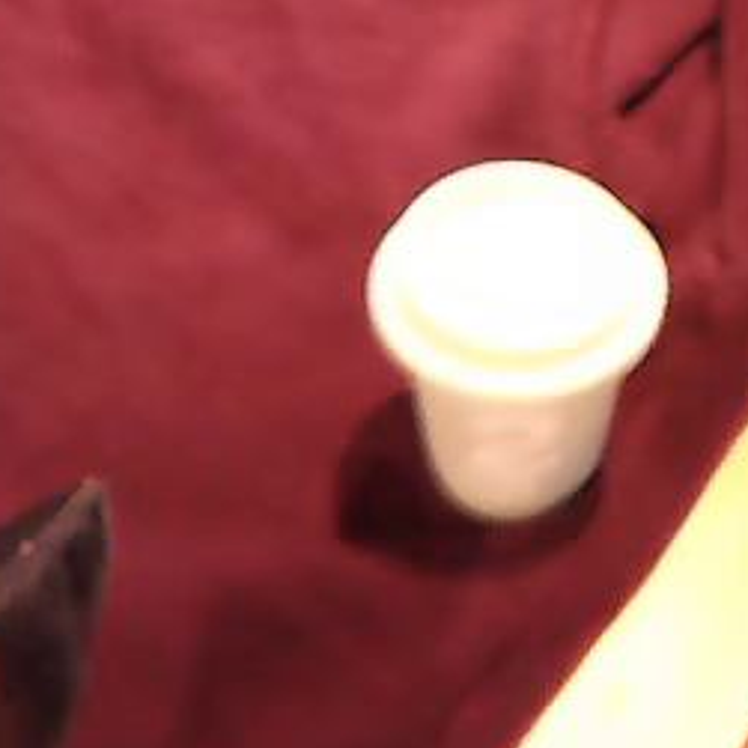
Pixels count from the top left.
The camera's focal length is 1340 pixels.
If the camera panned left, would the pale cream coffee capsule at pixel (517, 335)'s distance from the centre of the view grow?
Yes
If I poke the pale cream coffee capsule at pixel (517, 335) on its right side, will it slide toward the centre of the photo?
Yes
